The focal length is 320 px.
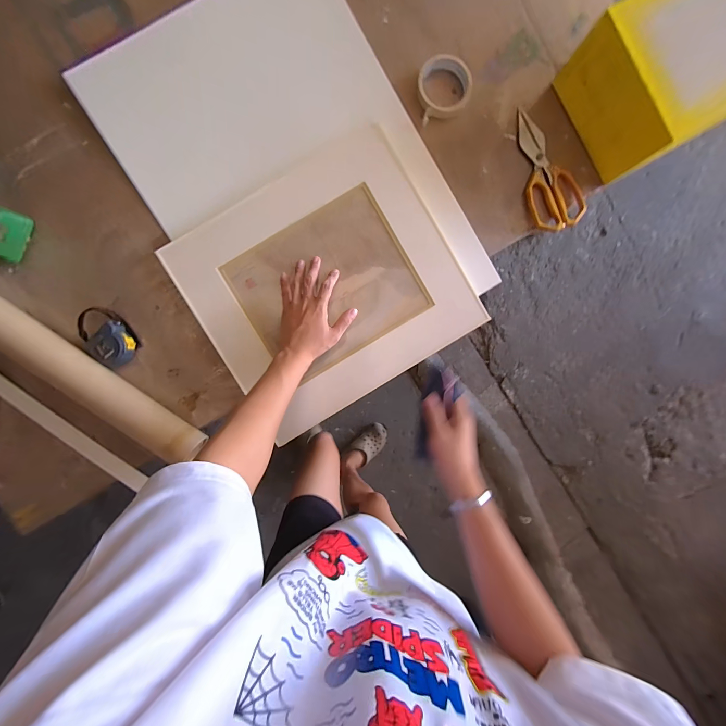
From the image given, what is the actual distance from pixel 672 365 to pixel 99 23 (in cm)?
209.1

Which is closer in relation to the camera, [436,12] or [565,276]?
[436,12]

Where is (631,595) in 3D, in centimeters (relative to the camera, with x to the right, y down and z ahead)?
(121.7, 105.2, 142.9)

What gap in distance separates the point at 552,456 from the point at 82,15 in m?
1.859

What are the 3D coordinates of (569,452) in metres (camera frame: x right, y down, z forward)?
(0.901, 0.392, 1.376)

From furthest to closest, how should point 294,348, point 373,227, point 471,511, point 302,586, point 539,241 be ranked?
point 539,241 → point 373,227 → point 294,348 → point 471,511 → point 302,586

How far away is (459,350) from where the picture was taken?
133.4cm

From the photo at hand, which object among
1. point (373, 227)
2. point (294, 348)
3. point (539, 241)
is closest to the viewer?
point (294, 348)

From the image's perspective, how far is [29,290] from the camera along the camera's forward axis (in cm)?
53.0

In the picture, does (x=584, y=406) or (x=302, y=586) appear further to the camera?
(x=584, y=406)

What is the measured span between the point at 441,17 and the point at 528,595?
91.5 centimetres

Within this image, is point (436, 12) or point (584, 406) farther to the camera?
point (584, 406)

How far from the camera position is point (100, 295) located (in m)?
0.535

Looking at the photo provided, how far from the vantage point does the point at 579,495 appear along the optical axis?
1.396m

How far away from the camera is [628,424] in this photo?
4.591 feet

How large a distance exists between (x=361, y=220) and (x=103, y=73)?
44.7 cm

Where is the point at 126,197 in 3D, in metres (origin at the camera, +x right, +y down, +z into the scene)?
(-0.395, -0.278, 0.528)

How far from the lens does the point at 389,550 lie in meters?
0.527

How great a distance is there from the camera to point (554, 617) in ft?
1.198

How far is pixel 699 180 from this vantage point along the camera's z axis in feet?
4.479

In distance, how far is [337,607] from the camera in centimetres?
33.6

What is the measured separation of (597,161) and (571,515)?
140.3 centimetres

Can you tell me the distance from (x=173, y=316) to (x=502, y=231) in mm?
603
